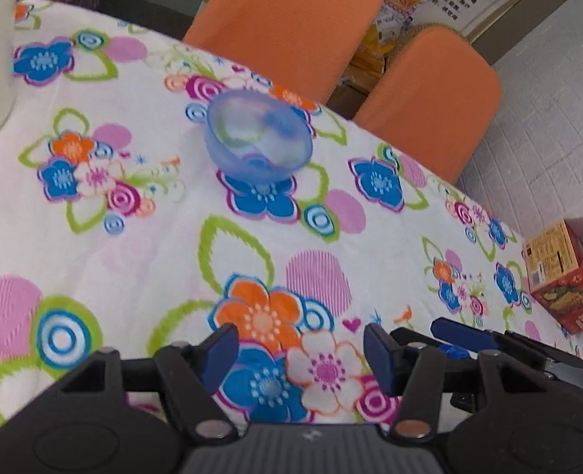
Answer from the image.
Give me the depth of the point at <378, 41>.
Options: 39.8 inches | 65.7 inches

39.8 inches

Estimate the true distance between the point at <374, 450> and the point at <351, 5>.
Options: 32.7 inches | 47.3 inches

32.7 inches

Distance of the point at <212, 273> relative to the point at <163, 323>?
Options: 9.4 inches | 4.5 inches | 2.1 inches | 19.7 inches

2.1 inches

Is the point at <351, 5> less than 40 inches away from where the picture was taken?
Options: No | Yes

Yes

